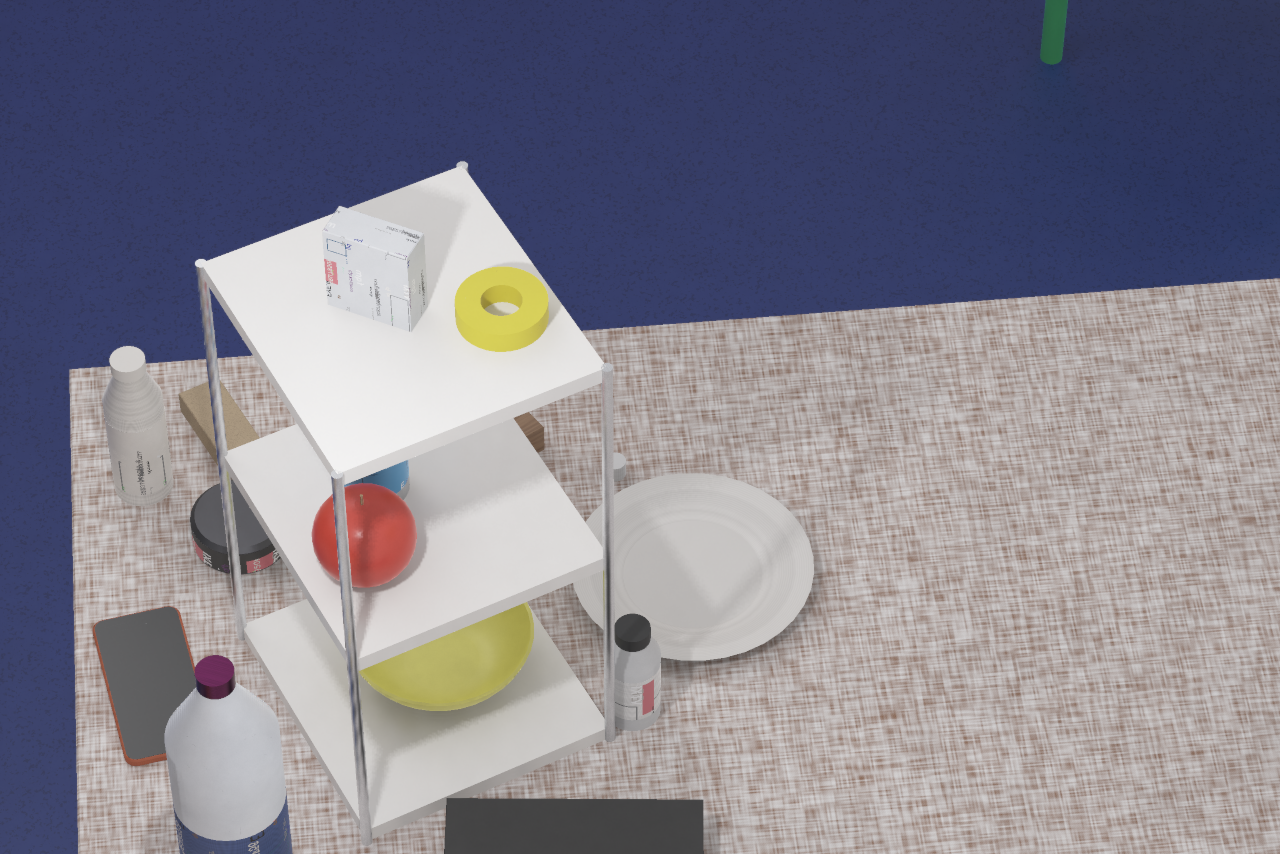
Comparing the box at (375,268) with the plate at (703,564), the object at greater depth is the plate.
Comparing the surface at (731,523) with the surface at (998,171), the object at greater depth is the surface at (998,171).
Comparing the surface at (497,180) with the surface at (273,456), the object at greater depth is the surface at (497,180).
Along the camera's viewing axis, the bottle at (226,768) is 3.19m out.
